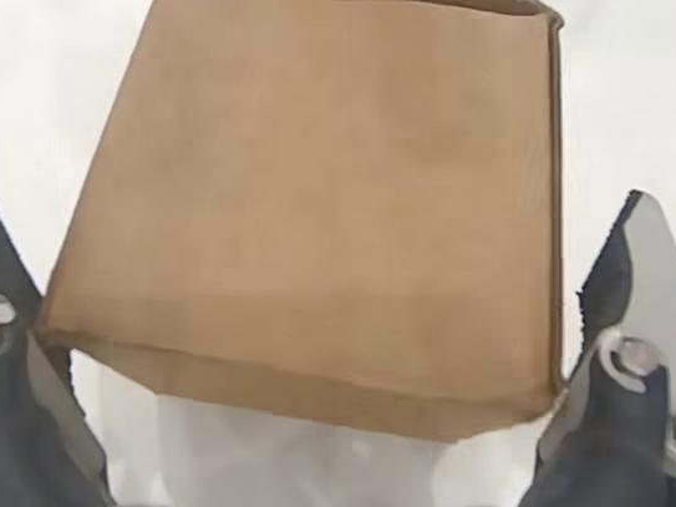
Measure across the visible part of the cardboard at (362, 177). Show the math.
Real span ≈ 8.3 cm
Opposite edges: (105, 129), (558, 214)
Span in pixels = √((558 - 105)² + (214 - 129)²) = 461 px
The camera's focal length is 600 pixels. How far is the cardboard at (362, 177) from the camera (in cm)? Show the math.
Distance = focal length × real span / span in pixels = 600 × 8.3 / 461 = 10.8 cm
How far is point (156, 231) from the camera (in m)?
0.100
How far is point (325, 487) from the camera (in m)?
0.152
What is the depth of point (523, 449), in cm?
15.6
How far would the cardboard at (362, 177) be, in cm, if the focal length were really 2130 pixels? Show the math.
Distance = focal length × real span / span in pixels = 2130 × 8.3 / 461 = 38.3 cm
